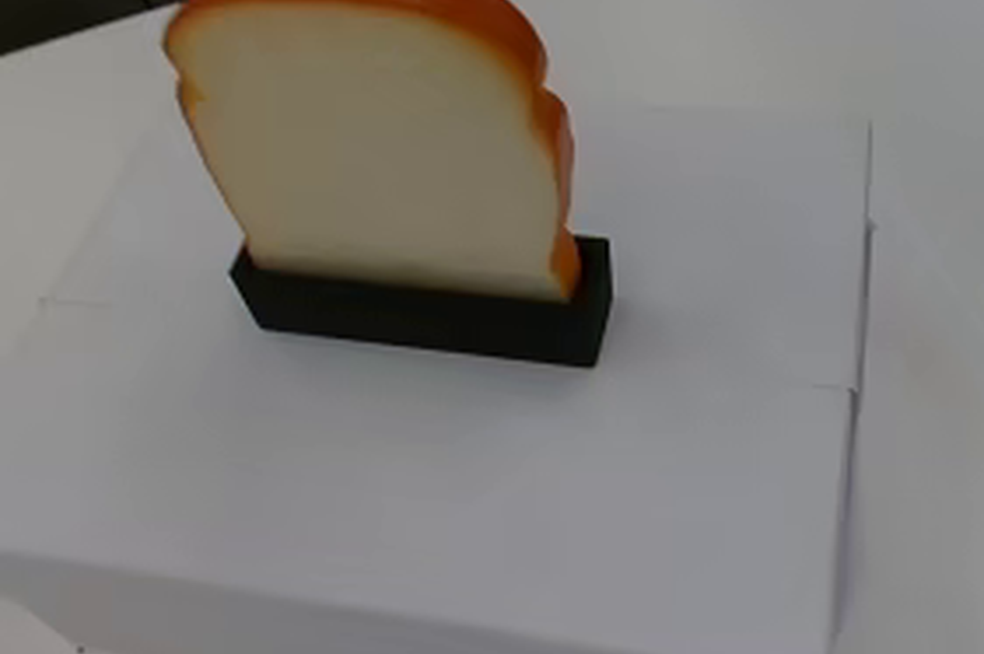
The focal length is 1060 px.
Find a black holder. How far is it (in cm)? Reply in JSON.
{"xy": [446, 320], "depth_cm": 34.0}
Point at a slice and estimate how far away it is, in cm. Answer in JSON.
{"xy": [383, 134], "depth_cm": 28.5}
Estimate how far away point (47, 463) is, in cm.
34.5
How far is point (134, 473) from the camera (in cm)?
33.9
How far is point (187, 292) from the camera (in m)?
0.376
